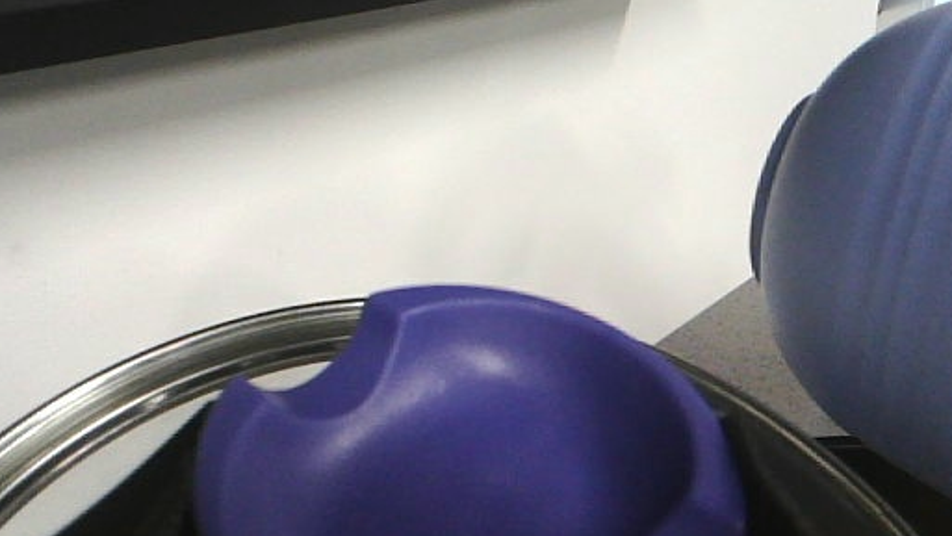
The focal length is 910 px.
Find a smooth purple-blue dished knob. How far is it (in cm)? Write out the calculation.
Position in the image: (494, 507)
Edge pixels: (197, 490), (739, 490)
Span in pixels = 739 - 197 = 542 px
True span ~ 5.6 cm
Distance from the camera = focal length * true span / span in pixels = 910 * 5.6 / 542 = 9.4 cm
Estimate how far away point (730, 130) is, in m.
0.670
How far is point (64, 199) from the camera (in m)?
0.315
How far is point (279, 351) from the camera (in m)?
0.217
